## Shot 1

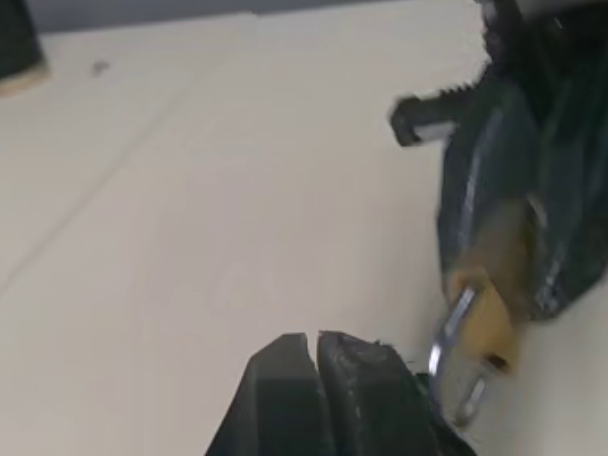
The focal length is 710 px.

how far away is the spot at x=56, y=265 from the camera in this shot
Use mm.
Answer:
372
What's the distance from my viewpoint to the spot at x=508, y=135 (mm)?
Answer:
132
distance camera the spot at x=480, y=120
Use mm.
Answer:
137
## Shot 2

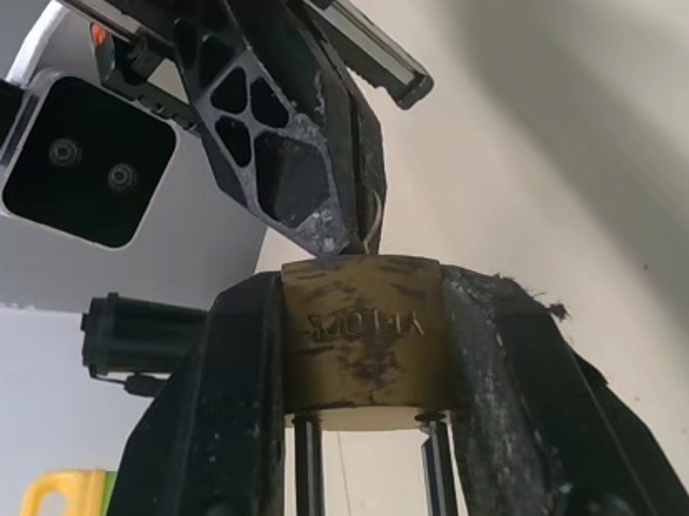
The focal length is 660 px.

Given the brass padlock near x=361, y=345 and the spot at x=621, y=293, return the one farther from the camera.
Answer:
spot at x=621, y=293
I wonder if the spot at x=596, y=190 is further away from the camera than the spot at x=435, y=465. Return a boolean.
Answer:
true
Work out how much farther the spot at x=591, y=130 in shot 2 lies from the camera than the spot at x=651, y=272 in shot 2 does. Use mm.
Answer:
32
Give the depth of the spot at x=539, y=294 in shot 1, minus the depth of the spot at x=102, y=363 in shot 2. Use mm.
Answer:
-570
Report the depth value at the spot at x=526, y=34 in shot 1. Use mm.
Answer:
148
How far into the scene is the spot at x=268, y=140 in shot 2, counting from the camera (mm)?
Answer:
117
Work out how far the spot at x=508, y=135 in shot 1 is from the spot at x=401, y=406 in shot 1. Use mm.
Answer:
74
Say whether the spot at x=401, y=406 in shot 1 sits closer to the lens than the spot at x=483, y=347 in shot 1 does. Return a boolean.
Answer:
true
